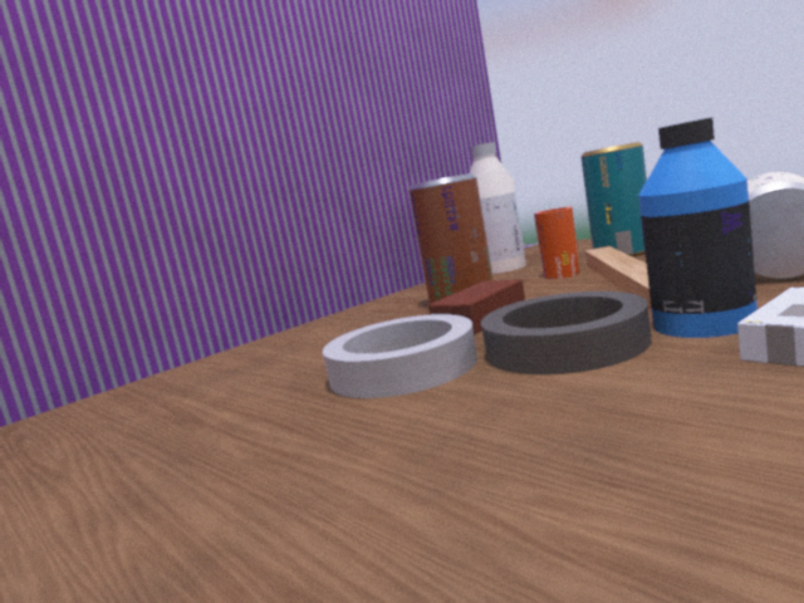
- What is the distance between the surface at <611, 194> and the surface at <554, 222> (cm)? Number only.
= 9
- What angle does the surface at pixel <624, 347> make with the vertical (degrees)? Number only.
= 0
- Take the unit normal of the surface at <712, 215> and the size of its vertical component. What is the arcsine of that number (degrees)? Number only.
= 0
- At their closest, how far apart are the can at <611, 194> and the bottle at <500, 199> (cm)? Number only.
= 8
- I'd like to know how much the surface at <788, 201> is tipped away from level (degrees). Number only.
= 90
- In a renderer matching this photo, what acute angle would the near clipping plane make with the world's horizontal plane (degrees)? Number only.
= 79
